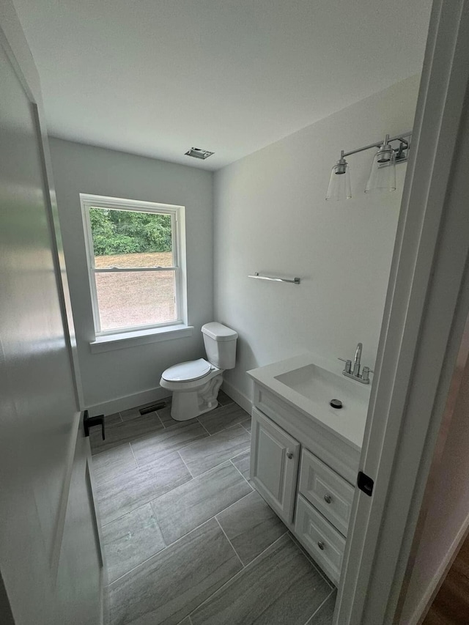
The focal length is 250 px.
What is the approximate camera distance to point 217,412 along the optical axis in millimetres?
2436

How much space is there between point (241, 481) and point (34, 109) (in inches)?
80.8

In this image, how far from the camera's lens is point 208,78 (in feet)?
3.73

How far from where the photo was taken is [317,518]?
1181 millimetres

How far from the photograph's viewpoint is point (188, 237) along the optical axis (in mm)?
2457

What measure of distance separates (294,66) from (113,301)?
2070 mm

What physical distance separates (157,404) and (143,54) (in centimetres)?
250

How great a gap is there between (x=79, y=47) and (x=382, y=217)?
151 centimetres

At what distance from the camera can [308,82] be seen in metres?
1.16

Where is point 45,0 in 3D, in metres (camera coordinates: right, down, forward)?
(-0.61, -1.00, 0.80)

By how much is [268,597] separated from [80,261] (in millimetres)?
2374

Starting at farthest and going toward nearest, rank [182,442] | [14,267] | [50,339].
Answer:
1. [182,442]
2. [50,339]
3. [14,267]

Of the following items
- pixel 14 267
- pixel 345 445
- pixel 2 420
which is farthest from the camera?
pixel 345 445

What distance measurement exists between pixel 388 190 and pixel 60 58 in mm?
1562

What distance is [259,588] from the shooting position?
3.82 feet

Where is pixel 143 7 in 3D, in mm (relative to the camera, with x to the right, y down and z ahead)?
(-304, -1017, 829)

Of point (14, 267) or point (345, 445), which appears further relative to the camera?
point (345, 445)

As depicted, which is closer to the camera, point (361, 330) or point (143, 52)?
point (143, 52)

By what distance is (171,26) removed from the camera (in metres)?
0.90

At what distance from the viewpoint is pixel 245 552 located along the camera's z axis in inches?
51.2

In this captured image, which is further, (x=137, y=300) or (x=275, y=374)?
(x=137, y=300)

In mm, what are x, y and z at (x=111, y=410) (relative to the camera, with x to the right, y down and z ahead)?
(-1162, 924, 2338)

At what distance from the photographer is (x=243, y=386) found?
2.48 metres
